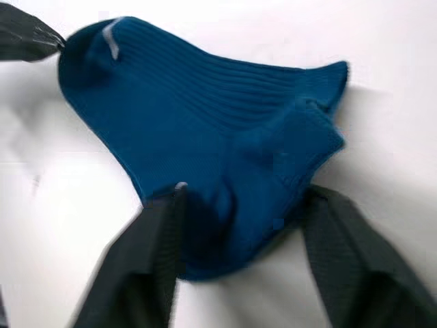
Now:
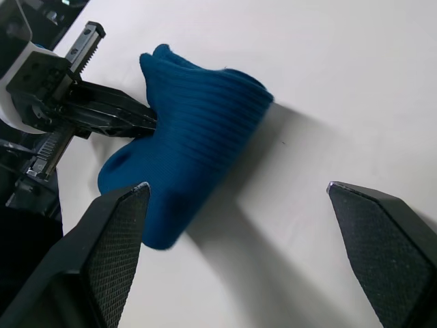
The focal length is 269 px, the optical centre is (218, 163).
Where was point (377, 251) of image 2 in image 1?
on the gripper
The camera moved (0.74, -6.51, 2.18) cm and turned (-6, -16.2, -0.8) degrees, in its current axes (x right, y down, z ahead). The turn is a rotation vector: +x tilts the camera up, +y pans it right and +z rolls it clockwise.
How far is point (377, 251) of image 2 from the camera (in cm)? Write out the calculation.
In image 1: it moves with the camera, so can't triangulate
Depth by eye ≈ 7.3 cm
